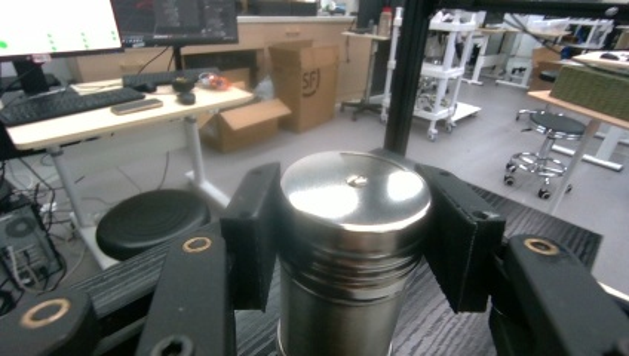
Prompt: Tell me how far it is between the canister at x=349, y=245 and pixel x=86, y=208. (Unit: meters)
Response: 2.023 m or so.

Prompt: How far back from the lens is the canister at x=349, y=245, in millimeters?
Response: I'd estimate 66 mm.

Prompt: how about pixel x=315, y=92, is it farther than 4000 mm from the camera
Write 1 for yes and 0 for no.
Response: 0

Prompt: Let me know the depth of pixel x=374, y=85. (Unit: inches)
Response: 131.1 in or so.

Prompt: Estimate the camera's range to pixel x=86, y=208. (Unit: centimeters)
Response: The depth is 168.3 cm.

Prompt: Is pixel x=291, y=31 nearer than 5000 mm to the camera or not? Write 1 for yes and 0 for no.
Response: 1

